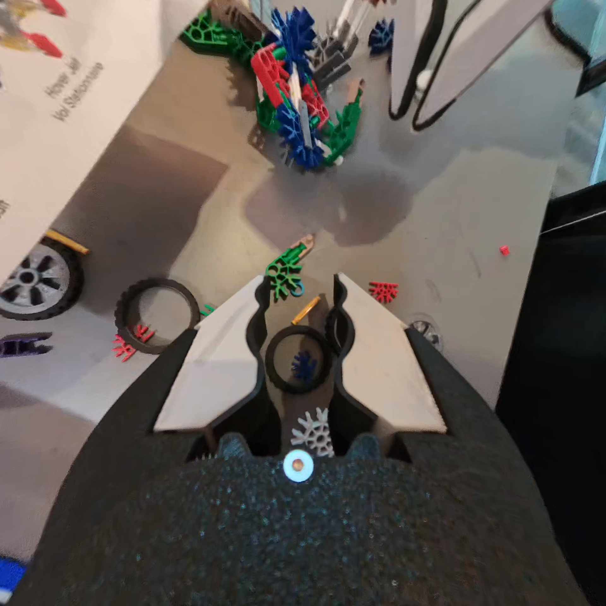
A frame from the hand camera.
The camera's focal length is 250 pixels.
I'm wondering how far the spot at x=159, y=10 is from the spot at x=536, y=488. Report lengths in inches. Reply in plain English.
6.4 inches or so.

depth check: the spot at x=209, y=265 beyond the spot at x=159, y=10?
Yes

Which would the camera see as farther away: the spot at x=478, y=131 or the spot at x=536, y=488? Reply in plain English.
The spot at x=478, y=131 is the more distant one.

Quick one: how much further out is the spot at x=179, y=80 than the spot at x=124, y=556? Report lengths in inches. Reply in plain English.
4.9 inches.

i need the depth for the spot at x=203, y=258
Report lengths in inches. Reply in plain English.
6.4 inches or so.

